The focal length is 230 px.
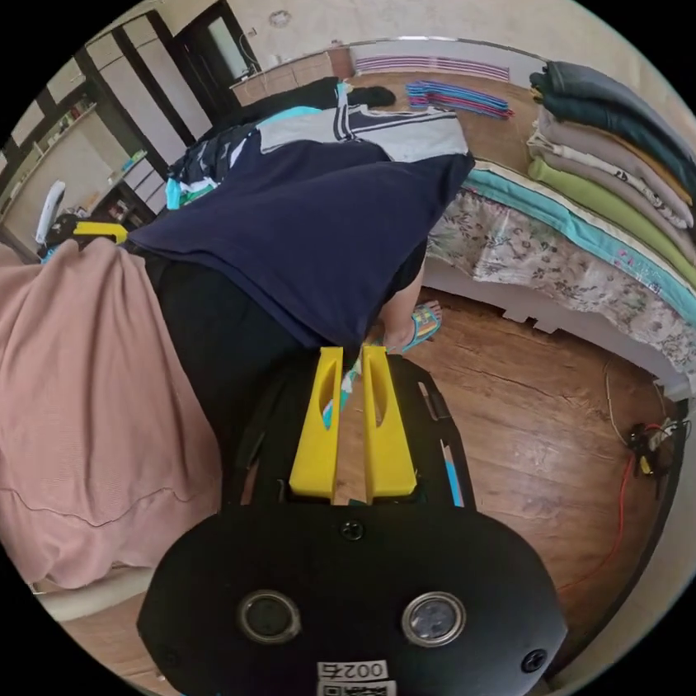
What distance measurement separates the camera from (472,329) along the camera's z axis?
1.122m

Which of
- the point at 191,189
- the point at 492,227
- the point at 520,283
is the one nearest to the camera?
the point at 492,227

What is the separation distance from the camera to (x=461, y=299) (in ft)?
3.896

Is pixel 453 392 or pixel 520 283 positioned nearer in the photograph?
pixel 520 283

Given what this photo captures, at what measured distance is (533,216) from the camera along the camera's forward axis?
44.9cm

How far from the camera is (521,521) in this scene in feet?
2.372

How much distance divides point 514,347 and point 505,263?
1.900ft

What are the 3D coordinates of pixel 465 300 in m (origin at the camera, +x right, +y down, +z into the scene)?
(0.662, -0.269, 1.181)

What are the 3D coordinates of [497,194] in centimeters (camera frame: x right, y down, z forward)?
(40.9, -42.3, 46.6)

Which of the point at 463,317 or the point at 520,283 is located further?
the point at 463,317

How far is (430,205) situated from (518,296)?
2.530 feet

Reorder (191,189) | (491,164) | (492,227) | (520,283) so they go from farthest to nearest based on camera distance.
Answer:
(191,189) → (520,283) → (492,227) → (491,164)

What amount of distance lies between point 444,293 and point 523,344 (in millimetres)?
525

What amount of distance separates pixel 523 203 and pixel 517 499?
4.003 feet

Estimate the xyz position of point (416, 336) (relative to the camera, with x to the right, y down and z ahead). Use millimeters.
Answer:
(336, -60, 1104)

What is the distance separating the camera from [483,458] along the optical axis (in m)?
0.899

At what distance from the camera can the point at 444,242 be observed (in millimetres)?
747

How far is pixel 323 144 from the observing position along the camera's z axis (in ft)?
1.909

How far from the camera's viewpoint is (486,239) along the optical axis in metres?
0.615

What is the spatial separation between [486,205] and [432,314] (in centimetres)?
66.6

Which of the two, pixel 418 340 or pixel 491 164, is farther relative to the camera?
pixel 418 340

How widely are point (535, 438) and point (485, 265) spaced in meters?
0.869

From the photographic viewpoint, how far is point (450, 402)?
1.035 meters
